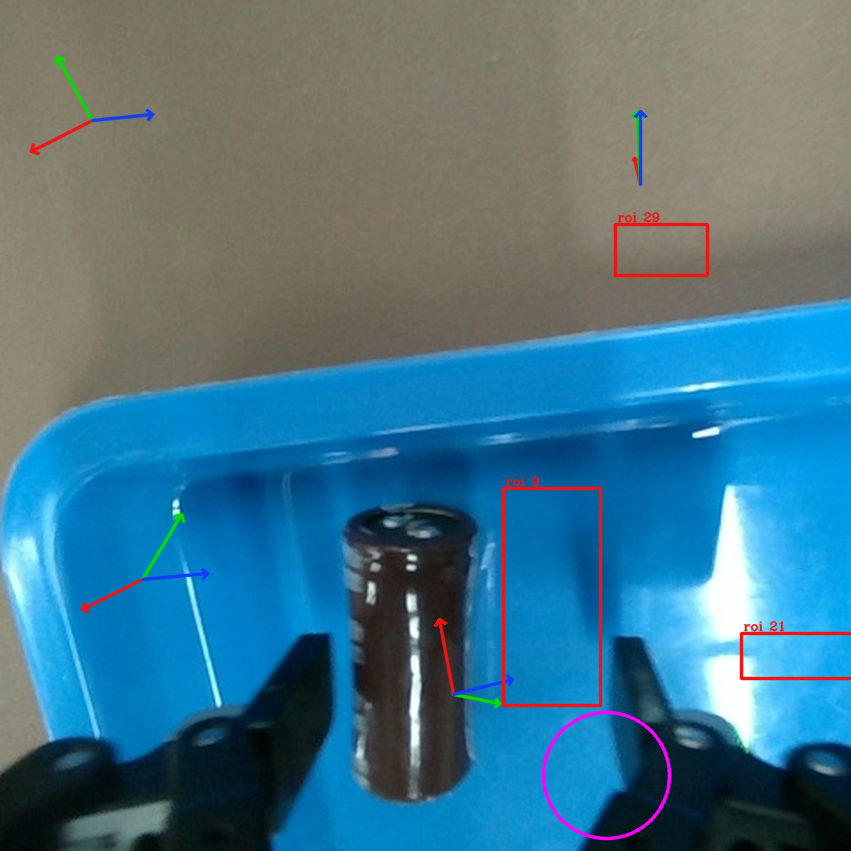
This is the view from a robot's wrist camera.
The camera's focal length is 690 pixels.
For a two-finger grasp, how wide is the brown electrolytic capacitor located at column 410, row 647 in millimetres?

Roughly 24 millimetres.

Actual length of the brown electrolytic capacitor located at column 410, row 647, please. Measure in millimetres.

It measures roughly 67 millimetres.

